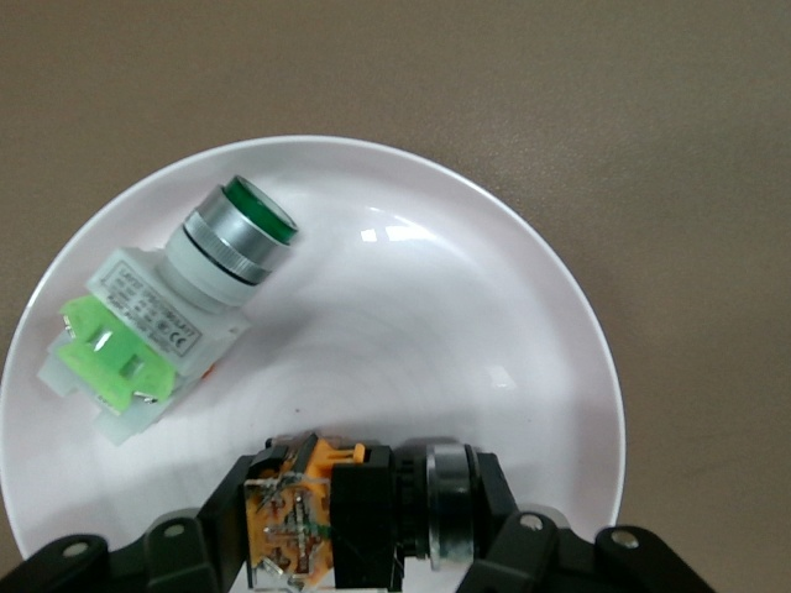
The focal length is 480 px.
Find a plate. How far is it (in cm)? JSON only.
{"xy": [422, 315], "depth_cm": 15.0}
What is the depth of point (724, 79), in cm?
14.7
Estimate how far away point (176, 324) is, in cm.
12.5
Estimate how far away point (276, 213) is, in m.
0.131
